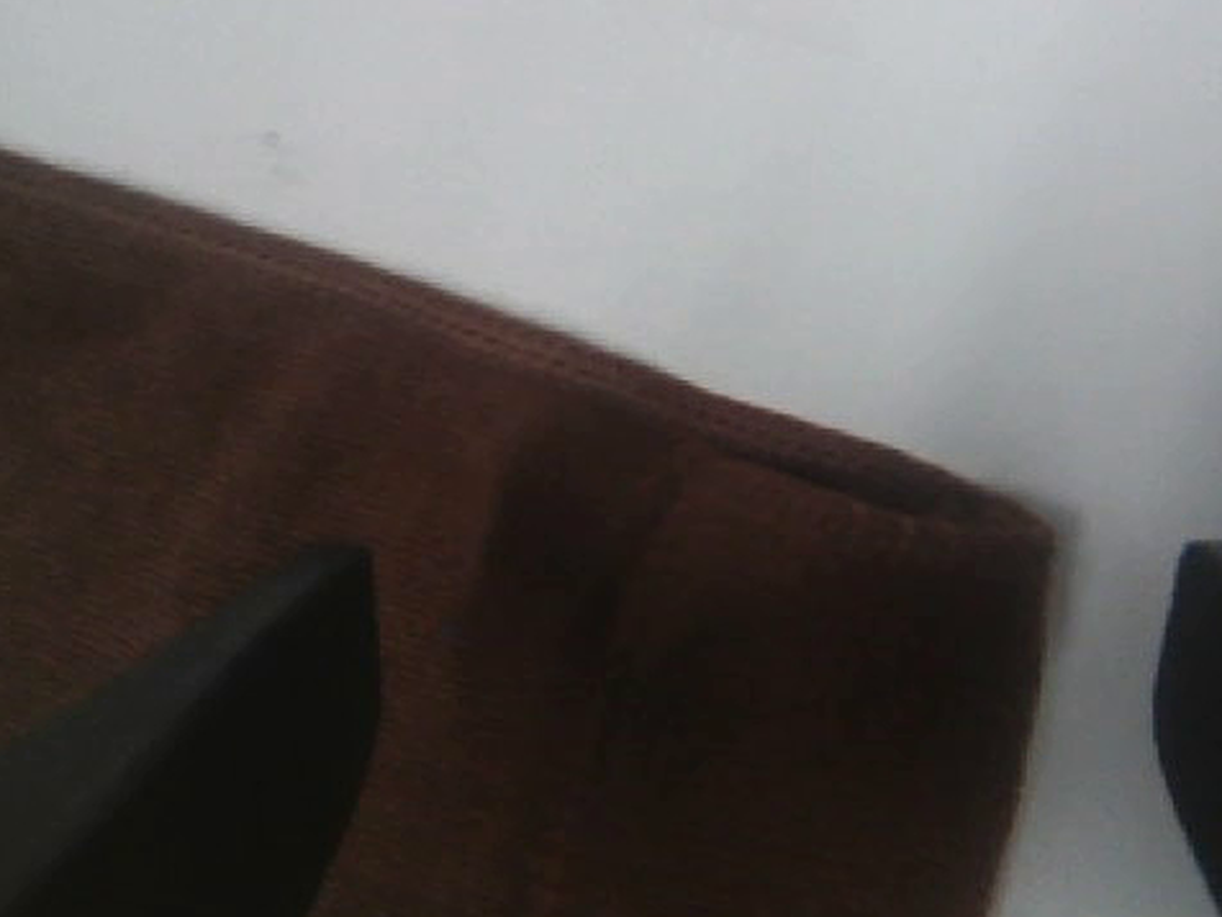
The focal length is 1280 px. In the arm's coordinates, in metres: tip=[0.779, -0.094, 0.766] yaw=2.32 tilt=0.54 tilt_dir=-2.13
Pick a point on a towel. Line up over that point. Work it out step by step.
Towel: at (337, 507)
Spot straight below the gripper: (798, 619)
Gap right in the picture ≈ -0.055 m
Gap up in the picture ≈ 0.013 m
Picture right, in the arm's axes = (cos(yaw), sin(yaw)) = (cos(2.32), sin(2.32)) = (-0.681, 0.732)
Picture up, in the arm's axes = (-sin(yaw), cos(yaw)) = (-0.732, -0.681)
Move = gap right × picture right + gap up × picture up = -0.055 × (-0.681, 0.732) + 0.013 × (-0.732, -0.681) = (0.028, -0.049) m
Goal = tip + move = (0.779, -0.094) + (0.028, -0.049) = (0.807, -0.143) m
Distance to move = √(0.028² + (-0.049)²) = 0.056 m
Already lined up (within 0.02 m)? 0.056 ≥ 0.02, so no
